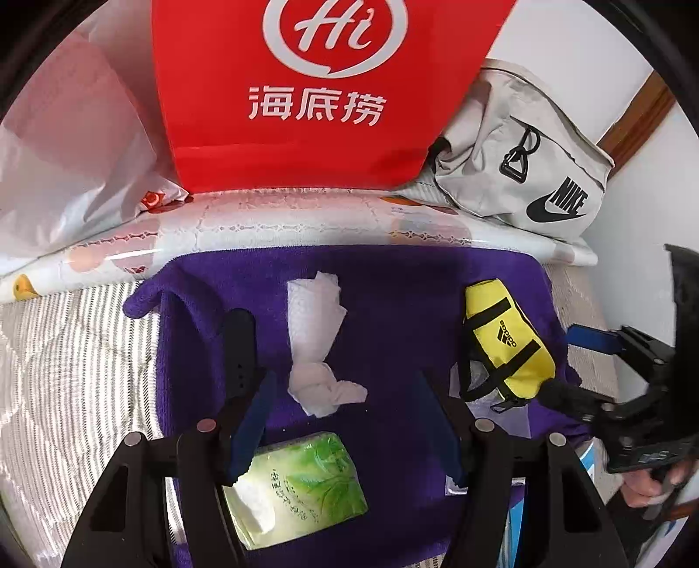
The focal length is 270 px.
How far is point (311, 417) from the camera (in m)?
0.156
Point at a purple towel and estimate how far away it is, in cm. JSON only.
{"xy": [401, 294], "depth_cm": 20.0}
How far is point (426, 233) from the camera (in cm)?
19.6
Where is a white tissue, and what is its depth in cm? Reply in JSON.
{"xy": [316, 314], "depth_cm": 15.9}
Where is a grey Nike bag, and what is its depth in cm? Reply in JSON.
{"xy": [515, 160], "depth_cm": 20.2}
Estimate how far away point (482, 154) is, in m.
0.212
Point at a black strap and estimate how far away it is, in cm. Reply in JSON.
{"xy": [513, 365], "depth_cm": 17.8}
